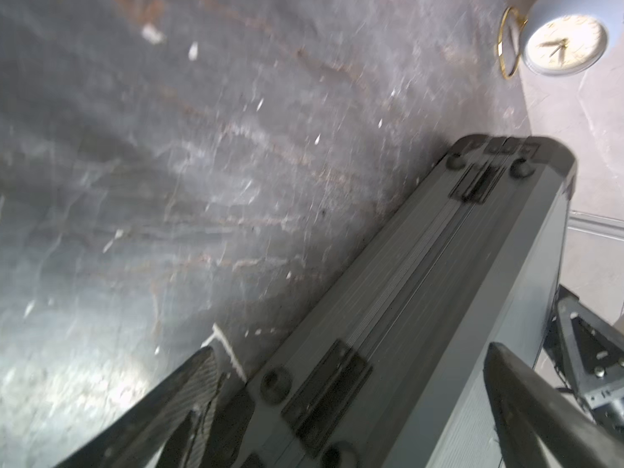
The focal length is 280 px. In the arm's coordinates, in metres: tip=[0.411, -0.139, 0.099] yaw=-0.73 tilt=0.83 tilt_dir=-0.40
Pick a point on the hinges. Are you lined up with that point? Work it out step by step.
Hinges: at (326, 385)
Spot straight below the gripper: (239, 282)
Gap right in the image ≈ 0.021 m
Gap up in the image ≈ -0.048 m
Image right, in the arm's axes = (cos(yaw), sin(yaw)) = (cos(-0.73), sin(-0.73)) = (0.745, -0.667)
Image up, in the arm's axes = (-sin(yaw), cos(yaw)) = (0.667, 0.745)
Move = gap right × image right + gap up × image up = 0.021 × (0.745, -0.667) + (-0.048) × (0.667, 0.745) = (-0.016, -0.050) m
New position = tip + move = (0.411, -0.139) + (-0.016, -0.050) = (0.395, -0.189) m
Distance to move = √((-0.016)² + (-0.050)²) = 0.052 m
Lined up (within 0.02 m)? 0.052 ≥ 0.02, so no
